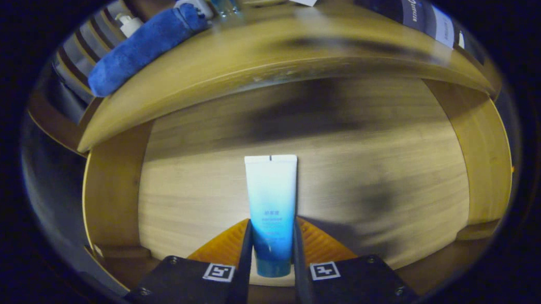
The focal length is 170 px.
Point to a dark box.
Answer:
(405, 6)

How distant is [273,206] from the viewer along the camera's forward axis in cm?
13.3

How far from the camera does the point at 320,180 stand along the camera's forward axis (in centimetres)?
16.4

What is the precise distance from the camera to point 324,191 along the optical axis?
0.16 metres

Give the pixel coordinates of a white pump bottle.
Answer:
(129, 24)

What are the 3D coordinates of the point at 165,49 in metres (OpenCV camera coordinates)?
(-0.139, -0.158, 0.150)

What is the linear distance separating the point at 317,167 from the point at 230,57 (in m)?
0.14

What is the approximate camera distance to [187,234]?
17.7 cm

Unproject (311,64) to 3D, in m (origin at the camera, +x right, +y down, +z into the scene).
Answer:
(0.024, -0.060, 0.086)

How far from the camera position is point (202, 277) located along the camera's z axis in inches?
1.98

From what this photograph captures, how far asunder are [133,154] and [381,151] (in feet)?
1.19

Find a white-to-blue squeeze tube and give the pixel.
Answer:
[271, 208]

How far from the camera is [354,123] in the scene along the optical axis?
0.18 m

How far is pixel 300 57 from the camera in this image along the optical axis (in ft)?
0.28

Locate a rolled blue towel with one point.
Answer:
[143,48]

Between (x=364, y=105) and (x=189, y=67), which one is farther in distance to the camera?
(x=364, y=105)

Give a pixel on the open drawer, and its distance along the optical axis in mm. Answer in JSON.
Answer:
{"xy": [301, 172], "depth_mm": 170}

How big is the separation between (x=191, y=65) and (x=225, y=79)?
53 millimetres

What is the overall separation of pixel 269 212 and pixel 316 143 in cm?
9.6

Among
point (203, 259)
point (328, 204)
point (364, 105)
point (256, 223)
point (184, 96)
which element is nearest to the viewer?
point (203, 259)

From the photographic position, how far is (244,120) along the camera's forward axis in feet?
0.68

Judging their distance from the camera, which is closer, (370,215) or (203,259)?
(203,259)
